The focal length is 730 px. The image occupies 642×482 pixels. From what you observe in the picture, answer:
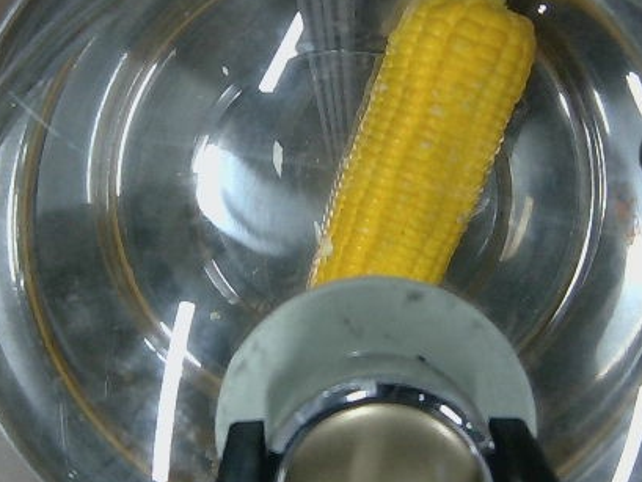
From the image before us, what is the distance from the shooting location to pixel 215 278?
0.281 meters

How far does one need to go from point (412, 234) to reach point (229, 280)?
0.077 meters

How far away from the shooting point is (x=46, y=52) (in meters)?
0.183

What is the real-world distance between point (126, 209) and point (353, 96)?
3.53 inches

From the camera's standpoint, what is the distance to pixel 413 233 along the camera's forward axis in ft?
0.815

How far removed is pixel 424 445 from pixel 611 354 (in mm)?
143

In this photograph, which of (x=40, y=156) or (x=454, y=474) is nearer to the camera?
(x=454, y=474)

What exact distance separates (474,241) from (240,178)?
0.093 meters

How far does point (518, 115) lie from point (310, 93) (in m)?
0.075

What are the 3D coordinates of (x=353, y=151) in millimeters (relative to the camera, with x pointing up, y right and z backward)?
(32, 12, -260)

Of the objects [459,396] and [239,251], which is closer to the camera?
[459,396]

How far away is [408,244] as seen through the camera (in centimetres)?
25.0

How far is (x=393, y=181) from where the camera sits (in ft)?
0.805

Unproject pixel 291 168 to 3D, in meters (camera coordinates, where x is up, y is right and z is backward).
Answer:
(0.027, -0.011, -0.269)

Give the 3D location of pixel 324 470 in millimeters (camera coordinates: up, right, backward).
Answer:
(-41, 1, -135)

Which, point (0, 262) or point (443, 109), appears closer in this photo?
point (0, 262)

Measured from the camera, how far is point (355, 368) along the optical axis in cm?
14.6

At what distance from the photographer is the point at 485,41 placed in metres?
0.229

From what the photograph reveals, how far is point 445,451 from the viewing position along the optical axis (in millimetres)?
134

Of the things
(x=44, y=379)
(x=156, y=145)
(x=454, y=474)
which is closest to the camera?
(x=454, y=474)

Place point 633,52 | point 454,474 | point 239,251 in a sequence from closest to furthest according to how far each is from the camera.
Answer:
point 454,474 → point 633,52 → point 239,251

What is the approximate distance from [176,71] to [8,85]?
6.5 cm

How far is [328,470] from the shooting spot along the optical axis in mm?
134
